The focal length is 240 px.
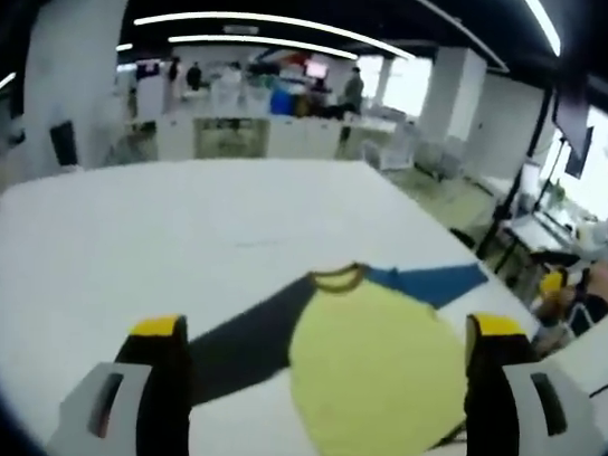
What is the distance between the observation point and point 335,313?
44.9 cm

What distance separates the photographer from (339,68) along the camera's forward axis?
586.8 centimetres

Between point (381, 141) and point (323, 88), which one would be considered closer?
point (381, 141)

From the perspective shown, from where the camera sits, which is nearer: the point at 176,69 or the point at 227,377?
the point at 227,377

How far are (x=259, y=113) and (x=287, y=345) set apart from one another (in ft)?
7.695

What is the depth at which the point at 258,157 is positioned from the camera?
2845 mm

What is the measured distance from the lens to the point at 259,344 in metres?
0.373

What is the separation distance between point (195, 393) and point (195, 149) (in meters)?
2.374

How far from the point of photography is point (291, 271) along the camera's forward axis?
0.535 m

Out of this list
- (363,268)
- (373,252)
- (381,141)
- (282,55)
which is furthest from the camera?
(282,55)

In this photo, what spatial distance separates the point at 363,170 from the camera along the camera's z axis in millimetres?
1165

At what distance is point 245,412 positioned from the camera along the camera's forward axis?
267 millimetres

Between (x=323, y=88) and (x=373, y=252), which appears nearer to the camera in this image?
(x=373, y=252)

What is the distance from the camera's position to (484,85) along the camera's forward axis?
10.558 ft

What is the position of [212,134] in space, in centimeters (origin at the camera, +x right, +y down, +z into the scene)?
(-167.9, -165.4, 384.6)

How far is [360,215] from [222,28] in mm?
6284

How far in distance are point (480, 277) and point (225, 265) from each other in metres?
0.721

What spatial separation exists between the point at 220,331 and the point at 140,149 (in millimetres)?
3100

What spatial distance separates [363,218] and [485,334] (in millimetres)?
714

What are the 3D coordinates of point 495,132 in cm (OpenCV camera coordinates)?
(379.3, -188.9, 330.2)

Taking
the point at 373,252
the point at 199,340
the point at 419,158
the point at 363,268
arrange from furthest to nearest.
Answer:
1. the point at 419,158
2. the point at 373,252
3. the point at 363,268
4. the point at 199,340

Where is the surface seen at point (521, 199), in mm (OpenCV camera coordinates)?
(870, -104, 651)

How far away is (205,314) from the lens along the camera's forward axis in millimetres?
403
